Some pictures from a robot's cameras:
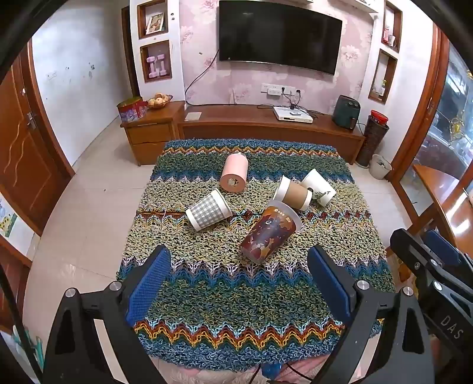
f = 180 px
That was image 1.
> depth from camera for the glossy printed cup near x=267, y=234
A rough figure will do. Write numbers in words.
Thirty-two centimetres
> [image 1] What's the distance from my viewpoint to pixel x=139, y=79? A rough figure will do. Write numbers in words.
One hundred twenty-three centimetres
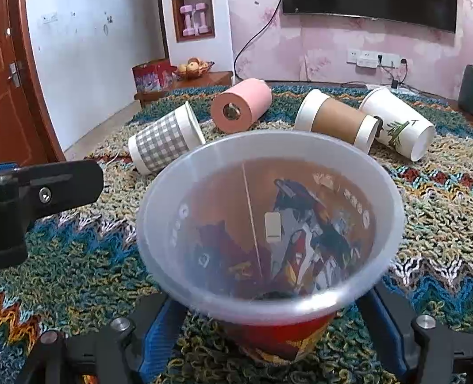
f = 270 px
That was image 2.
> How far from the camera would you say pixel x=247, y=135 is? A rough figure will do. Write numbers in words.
Thirteen centimetres
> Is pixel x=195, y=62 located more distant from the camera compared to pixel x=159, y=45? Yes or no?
No
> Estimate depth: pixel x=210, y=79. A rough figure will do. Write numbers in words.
One hundred forty-seven centimetres
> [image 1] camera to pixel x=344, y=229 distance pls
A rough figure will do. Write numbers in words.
Forty centimetres
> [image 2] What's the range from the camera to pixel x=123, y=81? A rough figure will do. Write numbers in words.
Two hundred fifty-six centimetres
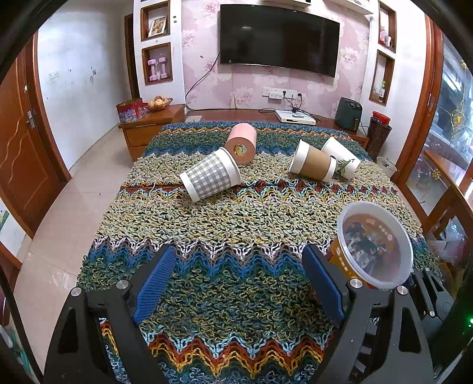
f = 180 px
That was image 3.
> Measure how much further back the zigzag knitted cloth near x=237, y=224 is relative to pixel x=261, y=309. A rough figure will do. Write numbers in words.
Nine centimetres
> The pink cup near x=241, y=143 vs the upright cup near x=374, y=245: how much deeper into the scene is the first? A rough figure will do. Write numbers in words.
Nineteen centimetres
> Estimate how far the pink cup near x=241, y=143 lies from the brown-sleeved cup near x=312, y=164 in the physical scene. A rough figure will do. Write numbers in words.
Fourteen centimetres
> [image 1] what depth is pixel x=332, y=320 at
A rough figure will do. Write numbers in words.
Twenty-six centimetres
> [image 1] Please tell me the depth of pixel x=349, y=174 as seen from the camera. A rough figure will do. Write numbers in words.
Fifty-four centimetres
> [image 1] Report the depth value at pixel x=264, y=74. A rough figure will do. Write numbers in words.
One hundred thirty-seven centimetres
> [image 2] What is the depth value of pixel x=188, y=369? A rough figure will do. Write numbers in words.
Fourteen centimetres
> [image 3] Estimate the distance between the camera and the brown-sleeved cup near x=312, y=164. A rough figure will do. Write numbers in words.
Thirty-one centimetres
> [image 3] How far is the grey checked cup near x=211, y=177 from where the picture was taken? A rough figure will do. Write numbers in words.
Twenty-seven centimetres
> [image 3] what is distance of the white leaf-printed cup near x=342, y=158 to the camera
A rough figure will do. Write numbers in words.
Thirty-three centimetres
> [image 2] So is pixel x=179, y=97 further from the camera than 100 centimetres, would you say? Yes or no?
No
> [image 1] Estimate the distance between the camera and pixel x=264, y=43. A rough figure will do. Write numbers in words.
One hundred eleven centimetres
